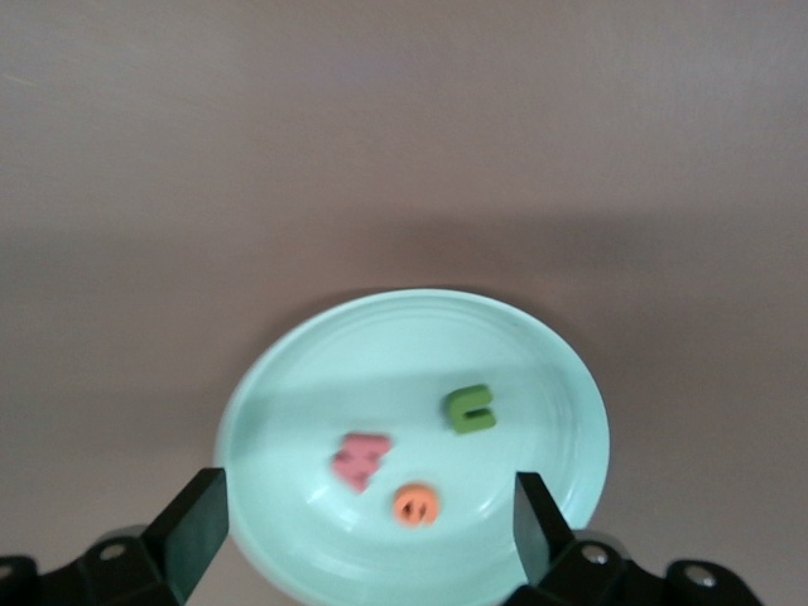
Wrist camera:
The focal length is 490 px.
gripper centering move for the green plate @ (530,366) (cm): 8 right, 2 up
the green plate @ (530,366) forward offset from the jaw tips along the approach axis (cm): 9
